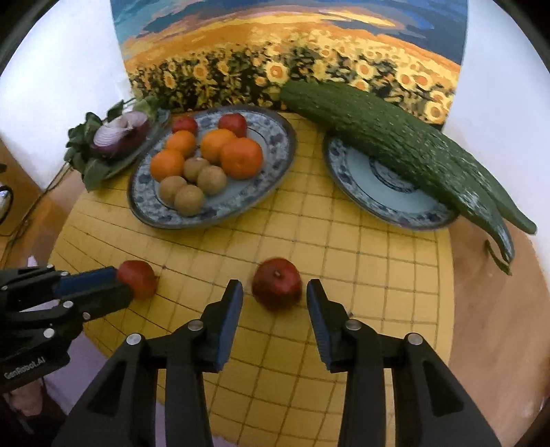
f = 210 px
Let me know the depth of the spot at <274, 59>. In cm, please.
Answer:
19.0 centimetres.
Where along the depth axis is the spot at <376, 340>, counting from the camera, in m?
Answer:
0.065 metres.
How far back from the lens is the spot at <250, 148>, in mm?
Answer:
155 millimetres.
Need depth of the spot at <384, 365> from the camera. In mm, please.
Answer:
61 millimetres.
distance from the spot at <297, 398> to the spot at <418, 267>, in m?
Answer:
0.124 metres.
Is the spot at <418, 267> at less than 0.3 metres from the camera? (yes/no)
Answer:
Yes.
